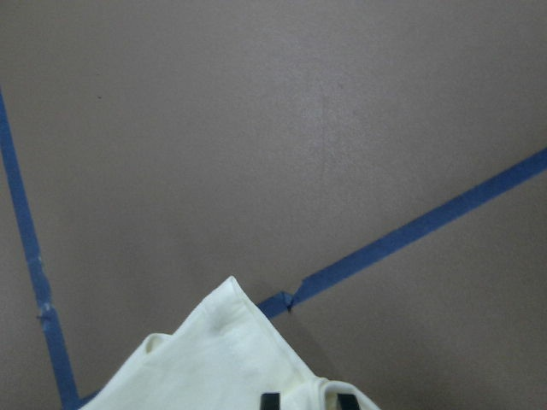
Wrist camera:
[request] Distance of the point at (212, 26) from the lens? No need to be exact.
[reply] 289 mm.
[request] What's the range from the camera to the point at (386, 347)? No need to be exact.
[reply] 191 mm.
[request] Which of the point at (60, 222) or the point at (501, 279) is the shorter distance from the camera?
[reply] The point at (501, 279).
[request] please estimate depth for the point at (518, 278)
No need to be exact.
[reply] 192 mm.
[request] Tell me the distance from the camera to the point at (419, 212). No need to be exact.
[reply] 212 mm.
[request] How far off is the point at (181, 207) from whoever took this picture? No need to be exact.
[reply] 239 mm.
